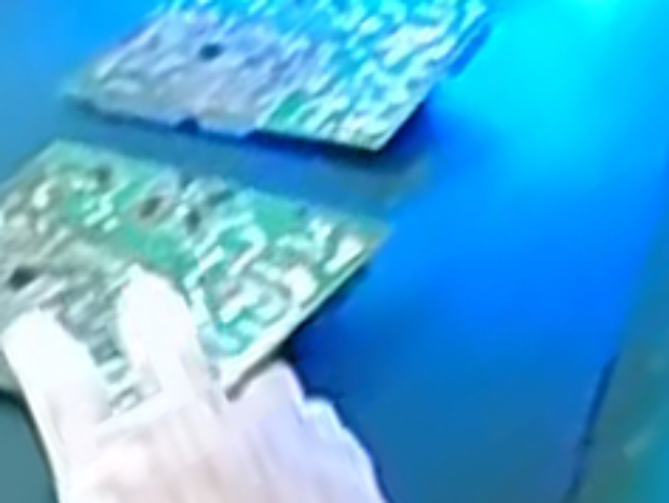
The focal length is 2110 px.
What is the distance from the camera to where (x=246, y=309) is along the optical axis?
0.609 metres

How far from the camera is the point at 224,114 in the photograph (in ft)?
2.504

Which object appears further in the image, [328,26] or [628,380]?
[328,26]

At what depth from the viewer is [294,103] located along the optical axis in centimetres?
75.7

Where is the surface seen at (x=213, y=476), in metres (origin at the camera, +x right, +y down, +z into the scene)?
(-0.028, 0.052, 0.493)

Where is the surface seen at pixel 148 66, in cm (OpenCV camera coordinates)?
(-6.8, -6.8, 79.2)

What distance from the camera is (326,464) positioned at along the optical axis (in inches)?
20.47

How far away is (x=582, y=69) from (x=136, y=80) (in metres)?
0.163

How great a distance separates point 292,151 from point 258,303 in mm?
142

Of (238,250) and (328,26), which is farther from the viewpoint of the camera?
(328,26)

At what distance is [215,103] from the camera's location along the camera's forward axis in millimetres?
768

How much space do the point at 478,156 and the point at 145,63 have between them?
0.137 m

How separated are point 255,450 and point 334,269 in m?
0.117

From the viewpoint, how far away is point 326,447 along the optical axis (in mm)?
536

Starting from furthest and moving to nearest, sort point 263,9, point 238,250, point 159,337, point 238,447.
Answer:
point 263,9 → point 238,250 → point 159,337 → point 238,447

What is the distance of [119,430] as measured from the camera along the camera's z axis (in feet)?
1.677

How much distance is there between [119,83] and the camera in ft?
2.576

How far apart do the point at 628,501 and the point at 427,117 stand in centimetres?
24.4

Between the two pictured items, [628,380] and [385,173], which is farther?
[385,173]

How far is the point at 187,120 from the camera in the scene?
76.8cm

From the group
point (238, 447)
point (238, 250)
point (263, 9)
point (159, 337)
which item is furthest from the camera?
point (263, 9)

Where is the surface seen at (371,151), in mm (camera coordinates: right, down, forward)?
(13, -34, 727)

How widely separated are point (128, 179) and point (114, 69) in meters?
0.131
